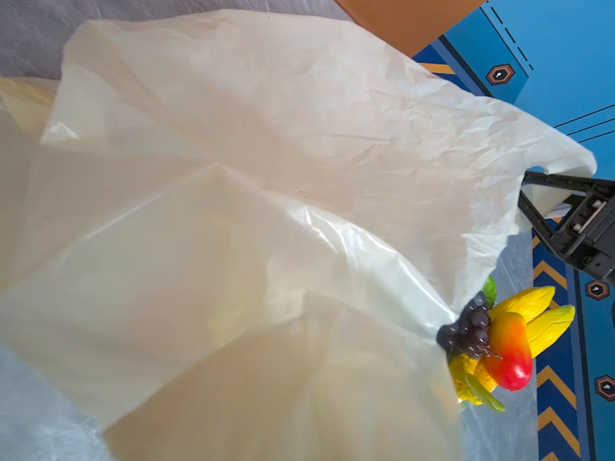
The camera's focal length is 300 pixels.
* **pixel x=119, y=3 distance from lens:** 302 mm
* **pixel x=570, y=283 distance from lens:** 738 mm
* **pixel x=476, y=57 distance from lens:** 525 mm
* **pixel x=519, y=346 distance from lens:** 349 mm
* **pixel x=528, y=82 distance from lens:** 542 mm
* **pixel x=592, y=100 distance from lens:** 537 mm
